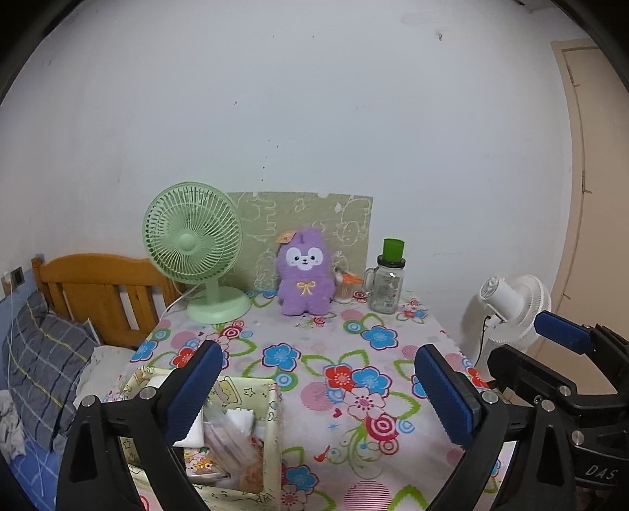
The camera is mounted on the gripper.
Operator: To pan the camera from the green fan toward the purple plush, which way should it not turn, left or right?
Robot: Left.
Operator: In a mirrored copy of this image, which would be further right, the purple plush or the green fan?
Robot: The green fan.
